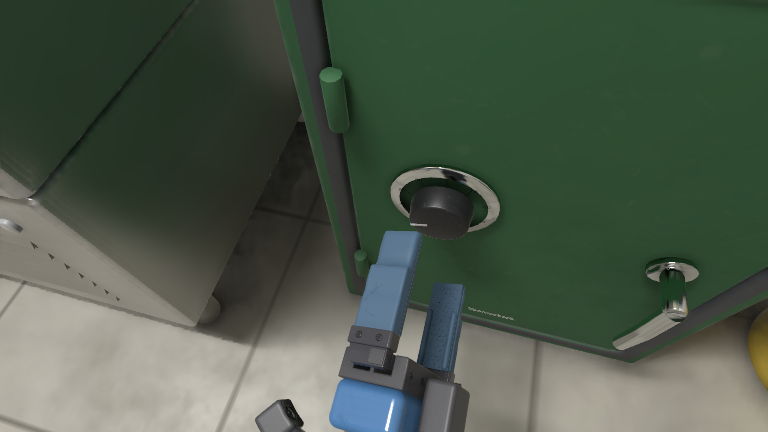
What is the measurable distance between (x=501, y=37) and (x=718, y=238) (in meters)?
0.25

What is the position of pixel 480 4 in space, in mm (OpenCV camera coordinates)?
(51, -112, 228)

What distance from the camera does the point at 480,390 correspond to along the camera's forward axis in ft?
1.95

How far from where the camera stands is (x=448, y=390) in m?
0.28

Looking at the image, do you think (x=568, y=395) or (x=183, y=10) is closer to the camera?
(x=183, y=10)

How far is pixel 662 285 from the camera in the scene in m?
0.38

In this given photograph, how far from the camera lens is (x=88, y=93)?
31.3cm

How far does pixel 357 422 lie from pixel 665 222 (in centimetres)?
27.4

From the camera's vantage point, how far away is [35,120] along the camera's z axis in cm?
27.9

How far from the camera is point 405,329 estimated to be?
64.0 cm

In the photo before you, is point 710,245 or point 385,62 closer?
point 385,62

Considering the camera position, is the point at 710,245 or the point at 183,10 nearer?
the point at 710,245

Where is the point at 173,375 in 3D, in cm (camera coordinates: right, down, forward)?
(-29.9, 22.6, 61.4)

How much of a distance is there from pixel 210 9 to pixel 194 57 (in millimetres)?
52

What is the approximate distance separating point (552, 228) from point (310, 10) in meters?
0.27

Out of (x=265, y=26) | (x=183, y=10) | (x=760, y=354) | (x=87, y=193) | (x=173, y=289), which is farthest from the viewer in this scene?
(x=760, y=354)

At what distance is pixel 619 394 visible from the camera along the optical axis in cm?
58.6

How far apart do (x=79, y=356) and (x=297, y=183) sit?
0.42 meters

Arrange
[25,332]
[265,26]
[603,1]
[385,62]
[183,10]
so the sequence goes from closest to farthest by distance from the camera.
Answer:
[603,1] → [385,62] → [183,10] → [265,26] → [25,332]

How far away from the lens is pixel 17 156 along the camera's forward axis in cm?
27.3

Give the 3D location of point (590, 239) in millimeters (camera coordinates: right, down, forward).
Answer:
(182, 21, 382)

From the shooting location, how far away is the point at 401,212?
1.377 feet

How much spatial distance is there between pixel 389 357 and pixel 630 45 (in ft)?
0.72
